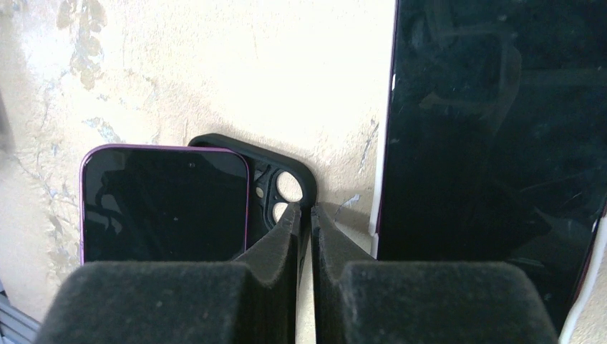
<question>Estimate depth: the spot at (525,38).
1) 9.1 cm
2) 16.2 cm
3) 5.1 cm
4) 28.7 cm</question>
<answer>1</answer>
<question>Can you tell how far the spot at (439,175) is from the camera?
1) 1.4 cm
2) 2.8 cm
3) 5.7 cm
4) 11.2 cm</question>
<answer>4</answer>
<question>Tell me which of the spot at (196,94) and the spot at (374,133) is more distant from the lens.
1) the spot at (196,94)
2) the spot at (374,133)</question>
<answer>1</answer>
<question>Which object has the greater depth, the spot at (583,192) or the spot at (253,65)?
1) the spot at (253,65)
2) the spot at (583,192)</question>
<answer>1</answer>
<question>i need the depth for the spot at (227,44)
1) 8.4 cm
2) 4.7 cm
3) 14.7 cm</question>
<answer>3</answer>
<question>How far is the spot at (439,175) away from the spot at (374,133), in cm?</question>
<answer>3.3 cm.</answer>
